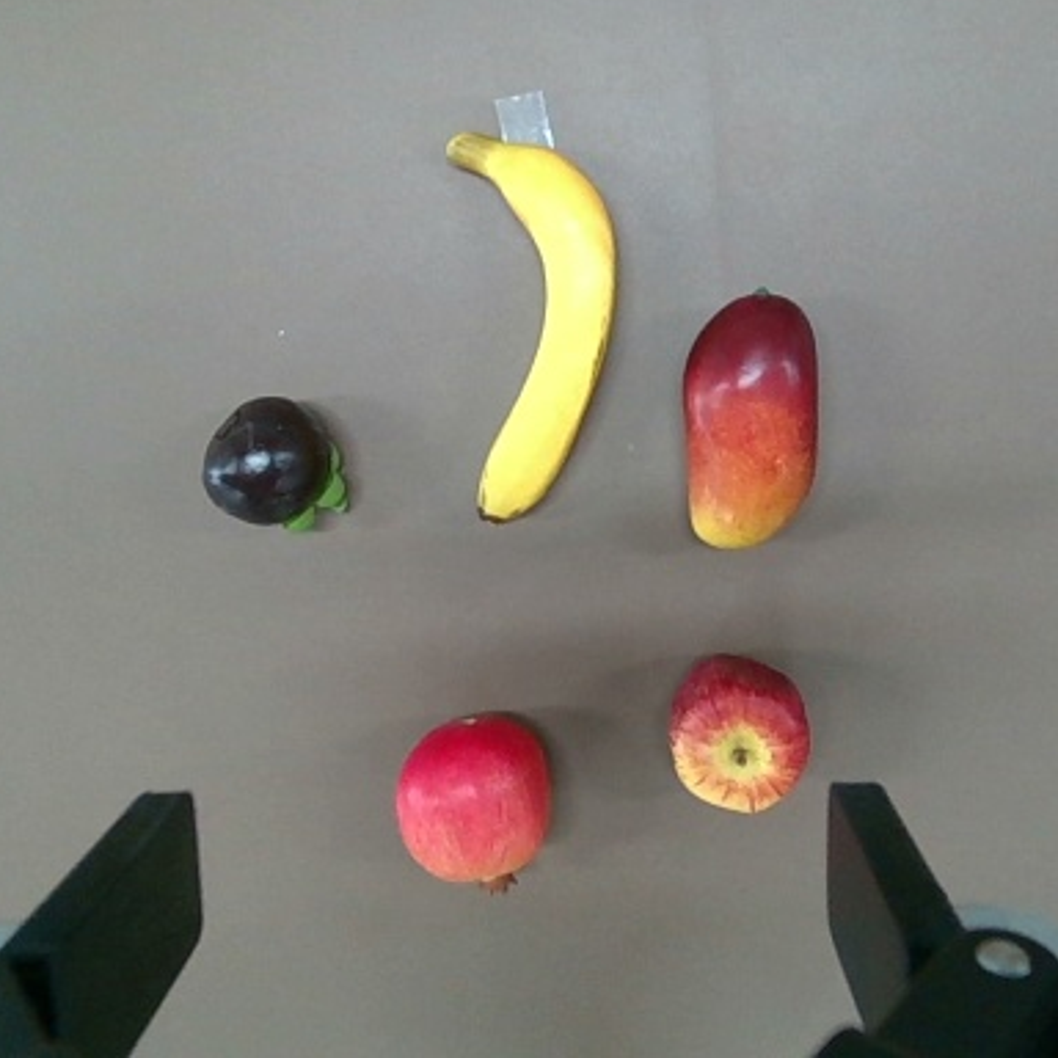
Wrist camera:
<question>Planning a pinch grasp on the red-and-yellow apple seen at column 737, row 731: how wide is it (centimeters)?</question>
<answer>7 cm</answer>
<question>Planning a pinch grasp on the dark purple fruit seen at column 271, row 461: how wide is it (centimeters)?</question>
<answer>6 cm</answer>
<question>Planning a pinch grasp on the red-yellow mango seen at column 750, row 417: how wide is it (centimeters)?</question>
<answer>6 cm</answer>
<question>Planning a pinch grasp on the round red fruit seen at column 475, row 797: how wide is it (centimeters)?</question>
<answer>8 cm</answer>
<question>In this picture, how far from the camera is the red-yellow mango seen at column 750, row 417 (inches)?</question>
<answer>19 in</answer>
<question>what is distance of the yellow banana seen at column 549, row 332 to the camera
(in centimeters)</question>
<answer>51 cm</answer>
